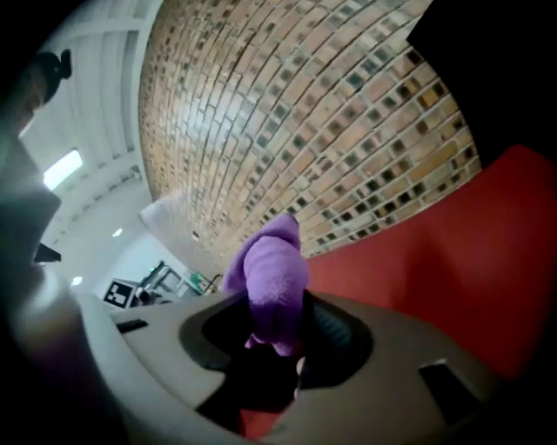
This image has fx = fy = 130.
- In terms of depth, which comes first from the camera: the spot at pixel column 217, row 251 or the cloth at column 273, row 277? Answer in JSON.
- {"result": "cloth at column 273, row 277"}
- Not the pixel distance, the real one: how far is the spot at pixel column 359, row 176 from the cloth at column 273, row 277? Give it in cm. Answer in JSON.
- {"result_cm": 50.2}
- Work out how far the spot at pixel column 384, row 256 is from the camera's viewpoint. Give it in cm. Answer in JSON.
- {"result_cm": 21.7}
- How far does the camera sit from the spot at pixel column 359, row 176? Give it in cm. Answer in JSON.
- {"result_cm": 42.4}
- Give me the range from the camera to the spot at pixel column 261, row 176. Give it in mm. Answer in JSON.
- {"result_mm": 606}
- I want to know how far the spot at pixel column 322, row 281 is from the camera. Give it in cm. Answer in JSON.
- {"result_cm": 31.6}
